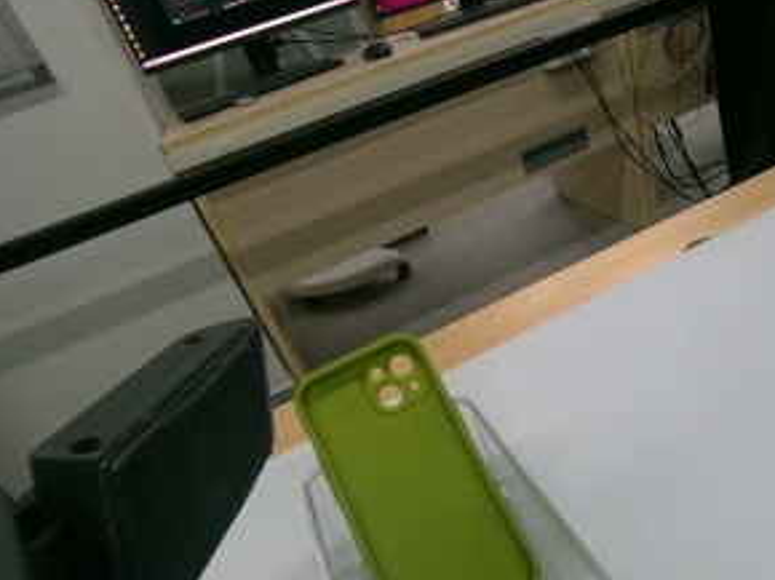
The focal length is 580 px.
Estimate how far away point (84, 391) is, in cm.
132.4
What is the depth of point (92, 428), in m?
0.061
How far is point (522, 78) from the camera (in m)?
1.467
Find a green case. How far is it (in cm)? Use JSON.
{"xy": [436, 527], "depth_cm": 29.5}
